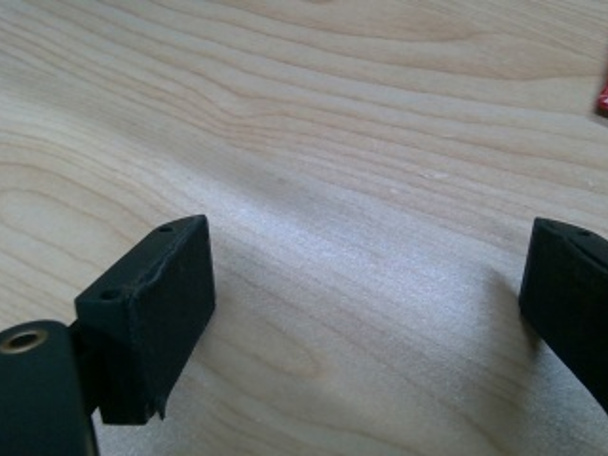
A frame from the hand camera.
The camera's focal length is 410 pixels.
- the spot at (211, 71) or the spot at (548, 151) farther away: The spot at (211, 71)
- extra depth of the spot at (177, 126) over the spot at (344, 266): 25 millimetres
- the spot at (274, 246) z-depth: 112 millimetres
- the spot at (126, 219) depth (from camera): 118 millimetres
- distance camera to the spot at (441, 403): 91 millimetres
